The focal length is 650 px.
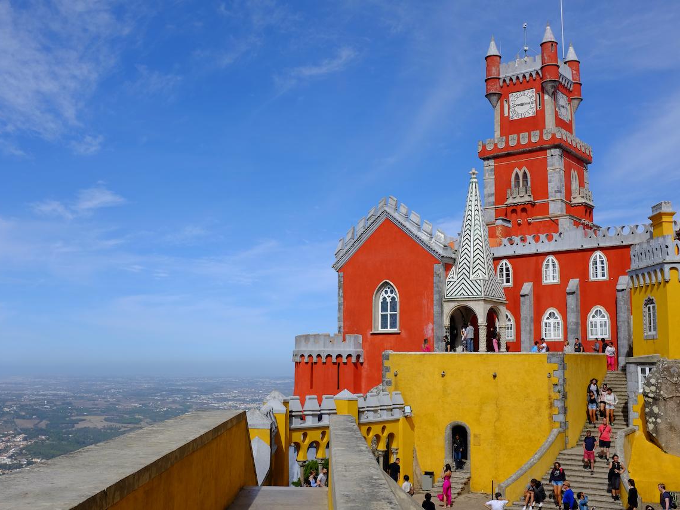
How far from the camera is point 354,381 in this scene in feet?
92.2

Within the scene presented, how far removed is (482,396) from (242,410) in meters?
15.0

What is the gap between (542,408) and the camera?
22.1 m

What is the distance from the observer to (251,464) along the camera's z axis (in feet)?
33.9

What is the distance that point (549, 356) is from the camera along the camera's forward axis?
72.4 ft

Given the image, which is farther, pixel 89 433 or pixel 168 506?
pixel 89 433

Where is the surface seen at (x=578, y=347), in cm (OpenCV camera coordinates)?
(1032, 399, 2844)

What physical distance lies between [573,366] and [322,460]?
10135 mm

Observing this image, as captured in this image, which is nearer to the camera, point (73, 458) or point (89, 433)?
point (73, 458)

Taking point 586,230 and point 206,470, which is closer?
point 206,470

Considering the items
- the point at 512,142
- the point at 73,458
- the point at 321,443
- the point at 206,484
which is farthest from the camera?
the point at 512,142

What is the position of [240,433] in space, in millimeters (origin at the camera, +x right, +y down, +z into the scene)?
(-1388, 2505, 9123)

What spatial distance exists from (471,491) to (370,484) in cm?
1848

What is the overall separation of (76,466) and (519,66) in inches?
1721

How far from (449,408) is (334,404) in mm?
5784

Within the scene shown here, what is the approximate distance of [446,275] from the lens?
27405 mm

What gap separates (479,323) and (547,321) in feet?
28.8

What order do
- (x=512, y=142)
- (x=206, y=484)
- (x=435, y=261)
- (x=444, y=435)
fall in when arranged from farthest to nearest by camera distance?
1. (x=512, y=142)
2. (x=435, y=261)
3. (x=444, y=435)
4. (x=206, y=484)

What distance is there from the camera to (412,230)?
28.0 m

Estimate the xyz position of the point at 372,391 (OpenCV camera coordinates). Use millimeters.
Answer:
(1208, 5027, 24091)

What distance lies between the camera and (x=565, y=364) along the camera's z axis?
876 inches

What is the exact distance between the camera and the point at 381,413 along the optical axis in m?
21.7

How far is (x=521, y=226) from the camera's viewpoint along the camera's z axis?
41.4 m
